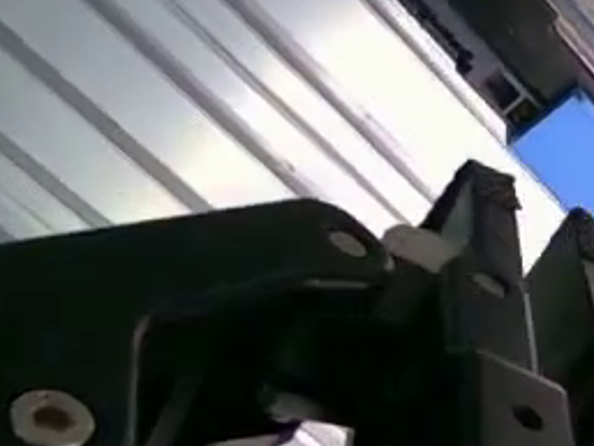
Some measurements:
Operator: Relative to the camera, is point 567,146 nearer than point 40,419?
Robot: Nope.
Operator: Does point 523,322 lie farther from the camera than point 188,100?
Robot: Nope.
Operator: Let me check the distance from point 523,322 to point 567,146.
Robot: Approximately 3.6 inches.
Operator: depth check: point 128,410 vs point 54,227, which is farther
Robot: Point 54,227.
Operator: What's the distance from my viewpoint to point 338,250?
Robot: Approximately 4.4 inches.
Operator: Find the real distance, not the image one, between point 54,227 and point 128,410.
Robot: Approximately 14.2 inches.
